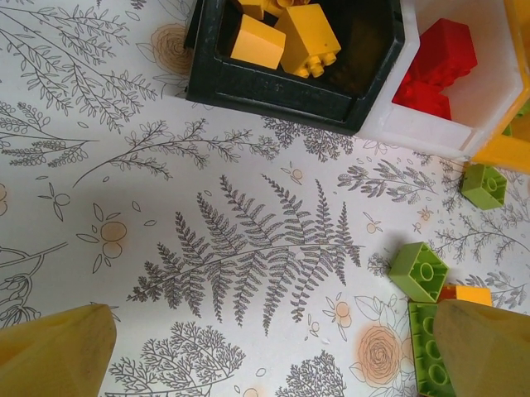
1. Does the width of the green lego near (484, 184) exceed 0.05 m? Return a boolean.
false
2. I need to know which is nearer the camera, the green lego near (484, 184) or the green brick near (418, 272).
the green brick
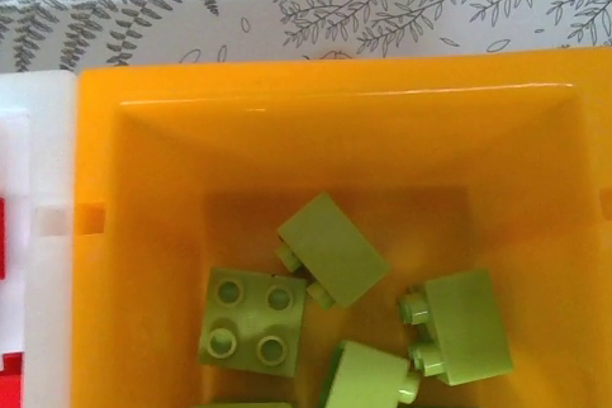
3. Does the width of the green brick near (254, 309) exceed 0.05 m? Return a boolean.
false
